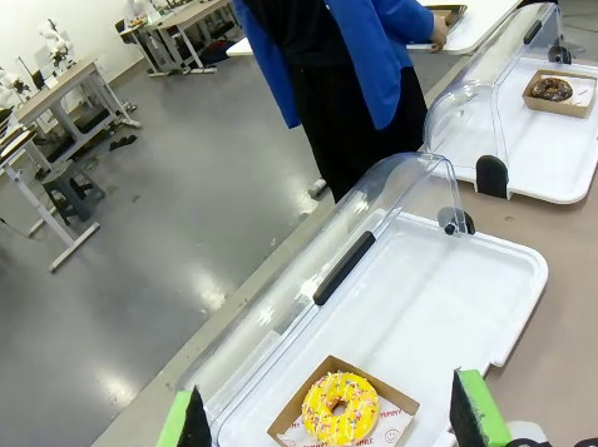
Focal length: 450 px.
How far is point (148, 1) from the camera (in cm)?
456.8
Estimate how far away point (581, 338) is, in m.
0.49
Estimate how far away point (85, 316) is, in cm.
240.2
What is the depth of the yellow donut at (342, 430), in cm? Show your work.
Actual size: about 9.0 cm
Edges: (314, 435), (368, 382)
Size in the image = sqrt((368 - 314)^2 + (435 - 382)^2) = 76 px
Distance from the camera = focal length * actual size / size in the image = 450 * 9.0 / 76 = 53.3 cm
